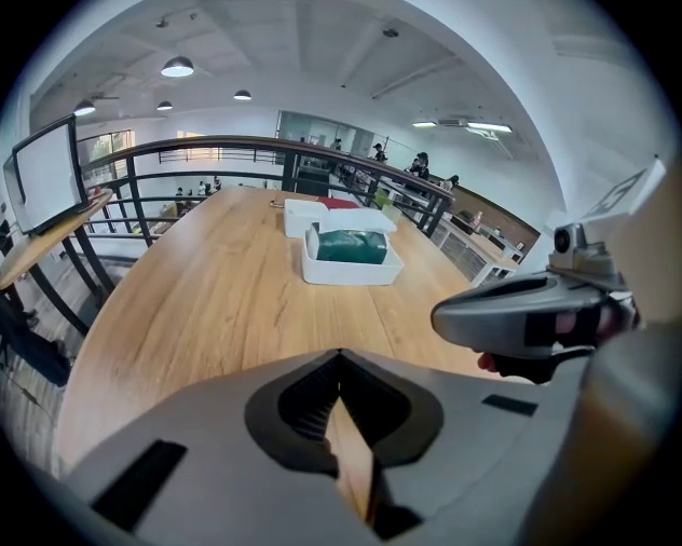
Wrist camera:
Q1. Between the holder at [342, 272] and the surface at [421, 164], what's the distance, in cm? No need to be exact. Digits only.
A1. 348

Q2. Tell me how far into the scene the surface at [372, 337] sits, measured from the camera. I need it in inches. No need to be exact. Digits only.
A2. 10

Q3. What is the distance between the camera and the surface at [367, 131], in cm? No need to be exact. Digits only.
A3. 449

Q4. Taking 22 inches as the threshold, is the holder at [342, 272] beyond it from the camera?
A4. No.

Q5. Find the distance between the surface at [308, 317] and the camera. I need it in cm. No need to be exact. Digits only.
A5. 26

